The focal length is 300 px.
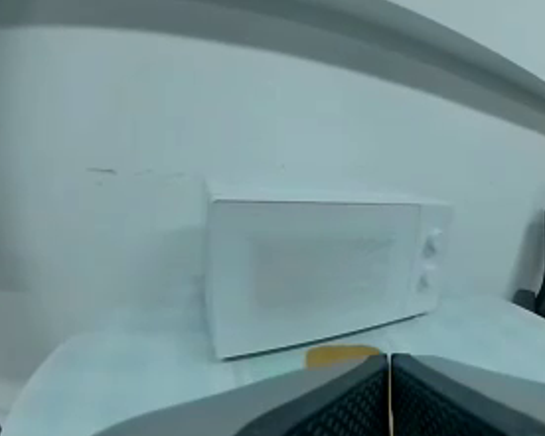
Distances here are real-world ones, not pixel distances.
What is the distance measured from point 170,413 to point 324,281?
411 mm

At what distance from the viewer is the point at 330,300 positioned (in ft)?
1.587

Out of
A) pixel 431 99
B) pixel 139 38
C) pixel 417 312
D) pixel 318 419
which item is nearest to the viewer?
pixel 318 419

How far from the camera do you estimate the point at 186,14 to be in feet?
2.289

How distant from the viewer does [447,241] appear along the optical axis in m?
0.526

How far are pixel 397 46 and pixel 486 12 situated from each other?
313 millimetres

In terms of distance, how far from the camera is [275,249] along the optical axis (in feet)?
1.432

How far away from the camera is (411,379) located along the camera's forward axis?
0.083 metres

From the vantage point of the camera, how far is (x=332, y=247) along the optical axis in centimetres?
46.0

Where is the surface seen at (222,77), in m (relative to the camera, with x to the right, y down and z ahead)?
(-0.142, -0.350, 0.749)

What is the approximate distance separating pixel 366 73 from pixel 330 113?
0.166 metres

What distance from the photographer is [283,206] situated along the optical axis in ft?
1.391

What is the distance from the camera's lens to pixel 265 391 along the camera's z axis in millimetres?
86

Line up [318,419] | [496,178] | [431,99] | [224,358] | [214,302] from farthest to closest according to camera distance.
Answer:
[496,178] → [431,99] → [224,358] → [214,302] → [318,419]

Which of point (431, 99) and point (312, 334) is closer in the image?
point (312, 334)

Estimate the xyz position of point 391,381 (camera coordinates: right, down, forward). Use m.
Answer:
(0.039, 0.060, 0.093)

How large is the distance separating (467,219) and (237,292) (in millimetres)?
942

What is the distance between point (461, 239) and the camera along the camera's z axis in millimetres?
978

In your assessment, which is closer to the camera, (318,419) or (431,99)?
(318,419)

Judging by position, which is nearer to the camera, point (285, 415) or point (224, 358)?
point (285, 415)

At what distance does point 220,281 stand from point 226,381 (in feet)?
0.490

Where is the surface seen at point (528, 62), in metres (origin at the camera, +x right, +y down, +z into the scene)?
(0.840, -0.567, 0.697)

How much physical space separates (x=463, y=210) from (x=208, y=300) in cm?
94.1
